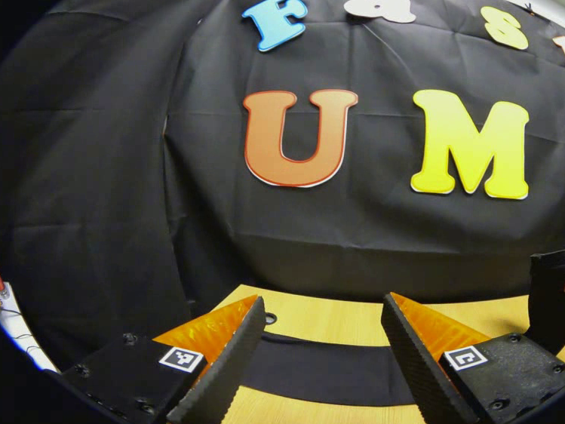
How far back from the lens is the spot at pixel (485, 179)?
43.1 cm
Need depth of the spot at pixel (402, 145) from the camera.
49.6 cm
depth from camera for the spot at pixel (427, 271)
52.3 cm
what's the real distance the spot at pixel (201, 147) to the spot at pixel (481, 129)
76.1 cm
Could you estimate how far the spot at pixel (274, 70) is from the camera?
58.9 cm
